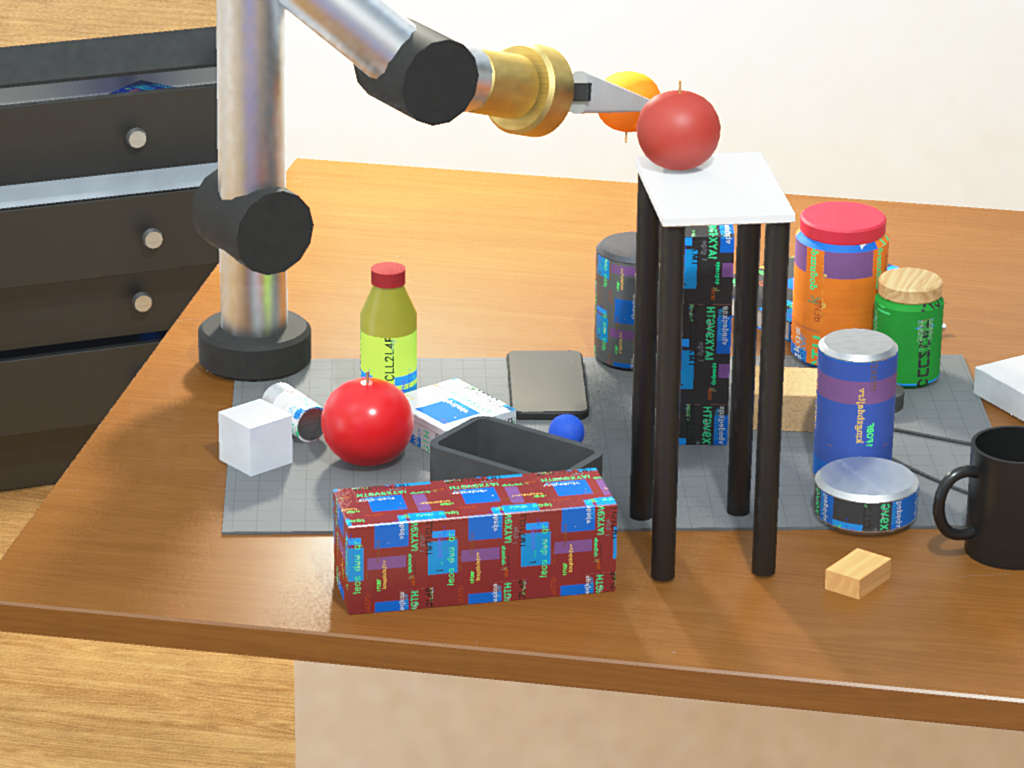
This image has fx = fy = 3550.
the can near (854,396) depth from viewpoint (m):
2.93
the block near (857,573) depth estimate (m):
2.79
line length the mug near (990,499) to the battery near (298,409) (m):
0.61
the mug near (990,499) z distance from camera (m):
2.82
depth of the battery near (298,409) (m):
3.04
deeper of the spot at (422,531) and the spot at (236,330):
spot at (236,330)
